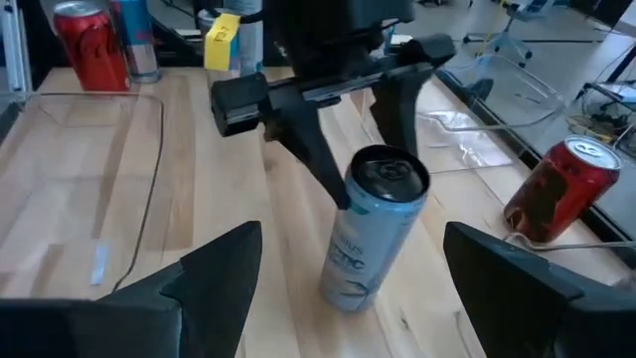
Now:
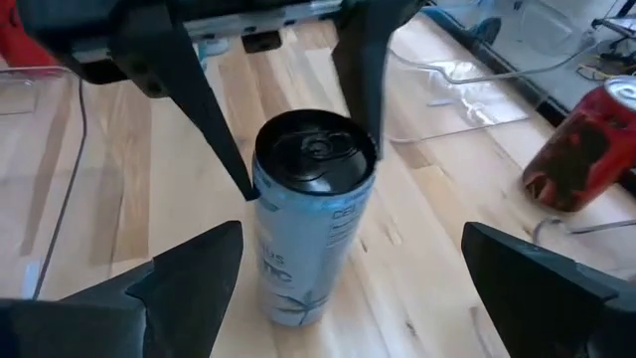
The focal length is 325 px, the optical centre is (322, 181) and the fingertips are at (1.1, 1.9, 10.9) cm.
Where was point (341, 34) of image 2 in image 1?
[377, 95]
